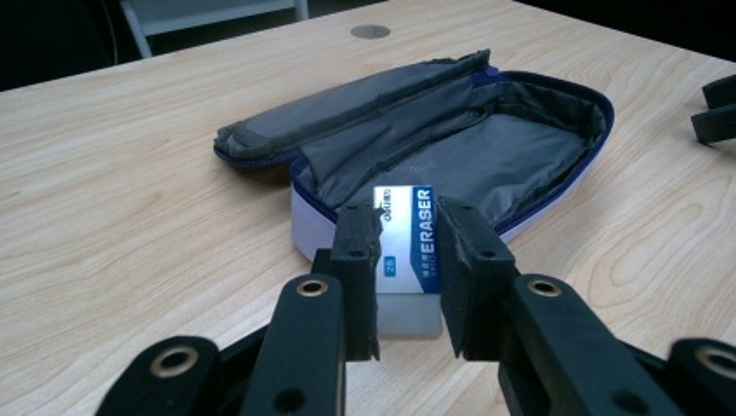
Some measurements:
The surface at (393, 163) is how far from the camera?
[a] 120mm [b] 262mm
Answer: b
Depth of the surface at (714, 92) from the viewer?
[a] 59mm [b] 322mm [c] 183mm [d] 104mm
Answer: b
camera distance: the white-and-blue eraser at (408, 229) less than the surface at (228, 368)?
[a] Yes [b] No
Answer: b
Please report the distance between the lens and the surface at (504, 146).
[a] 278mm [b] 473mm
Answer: a
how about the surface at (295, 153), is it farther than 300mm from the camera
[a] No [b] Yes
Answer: a
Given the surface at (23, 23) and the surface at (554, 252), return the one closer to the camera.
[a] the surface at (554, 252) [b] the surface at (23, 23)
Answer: a
